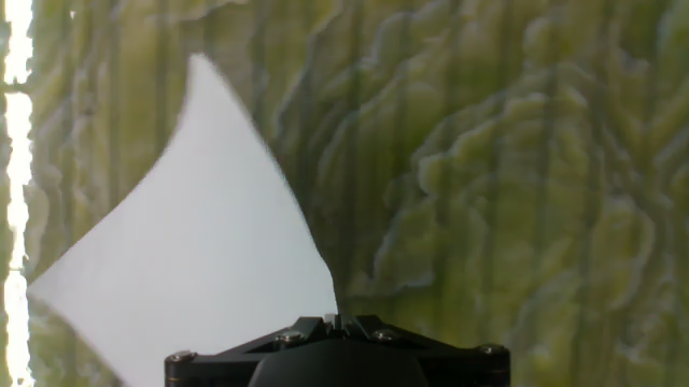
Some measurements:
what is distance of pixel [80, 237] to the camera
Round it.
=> 0.42 m.
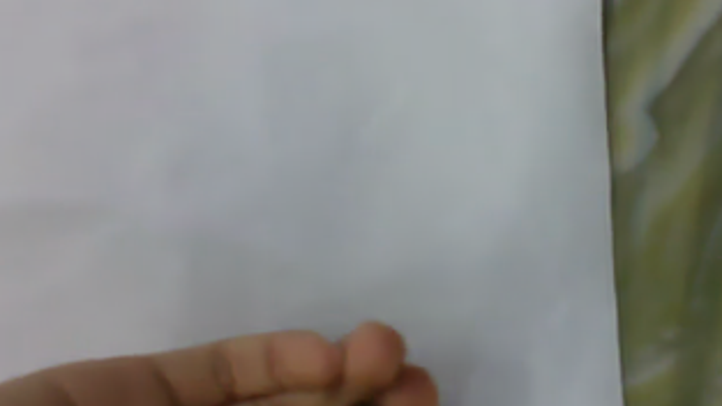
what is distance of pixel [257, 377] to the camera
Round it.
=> 0.21 m.
